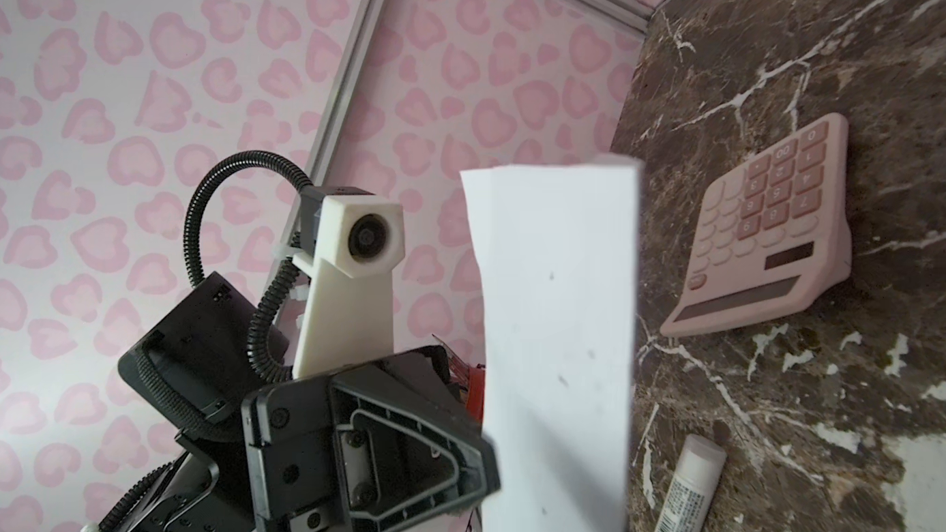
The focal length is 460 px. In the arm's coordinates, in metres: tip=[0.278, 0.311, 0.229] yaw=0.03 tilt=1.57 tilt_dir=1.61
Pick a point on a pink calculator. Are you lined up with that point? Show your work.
Pink calculator: at (771, 237)
Where the gripper would land if lowered vertically: below the image
Offset right in the image ≈ 0.033 m
Offset up in the image ≈ 0.208 m
Image right, in the arm's axes = (cos(yaw), sin(yaw)) = (cos(0.03), sin(0.03)) = (1.000, 0.030)
Image up, in the arm's axes = (-sin(yaw), cos(yaw)) = (-0.030, 1.000)
Move = offset right * image right + offset up * image up = 0.033 * (1.000, 0.030) + 0.208 * (-0.030, 1.000) = (0.027, 0.209) m
New position = tip + move = (0.278, 0.311) + (0.027, 0.209) = (0.305, 0.520) m
Distance to move = sqrt(0.027^2 + 0.209^2) = 0.211 m
Lined up (within 0.02 m)? 0.211 >= 0.02, so no
